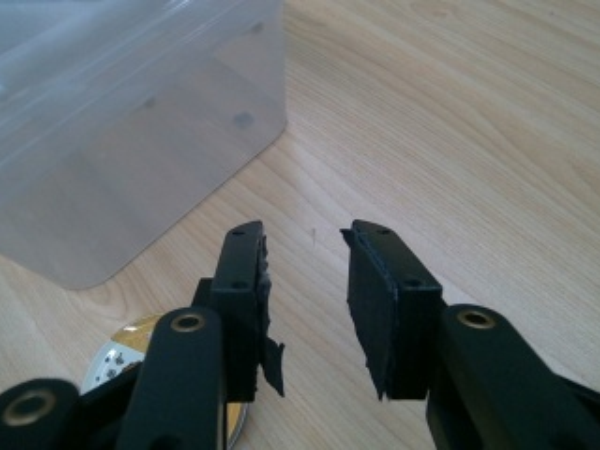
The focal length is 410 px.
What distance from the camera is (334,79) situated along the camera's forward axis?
10.93 inches

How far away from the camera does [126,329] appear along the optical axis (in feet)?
0.588

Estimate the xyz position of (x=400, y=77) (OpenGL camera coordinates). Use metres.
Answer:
(0.067, 0.099, -0.277)

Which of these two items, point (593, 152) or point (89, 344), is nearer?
point (89, 344)

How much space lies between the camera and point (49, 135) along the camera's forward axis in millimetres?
132

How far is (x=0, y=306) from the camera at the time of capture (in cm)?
20.7

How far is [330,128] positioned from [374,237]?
17.6cm

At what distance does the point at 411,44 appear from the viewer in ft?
0.959

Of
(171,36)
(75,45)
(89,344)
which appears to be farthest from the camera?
(89,344)

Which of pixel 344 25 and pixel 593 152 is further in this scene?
pixel 344 25

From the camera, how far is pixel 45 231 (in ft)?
0.525

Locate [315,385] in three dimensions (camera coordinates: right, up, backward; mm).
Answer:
(7, -73, -187)

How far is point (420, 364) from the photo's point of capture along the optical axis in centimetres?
7.7

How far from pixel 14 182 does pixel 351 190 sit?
0.540ft

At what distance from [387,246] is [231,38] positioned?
0.409 ft

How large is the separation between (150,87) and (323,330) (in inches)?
5.22

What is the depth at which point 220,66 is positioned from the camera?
0.574ft

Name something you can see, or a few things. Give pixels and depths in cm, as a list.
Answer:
- box (62,120): 13.3 cm
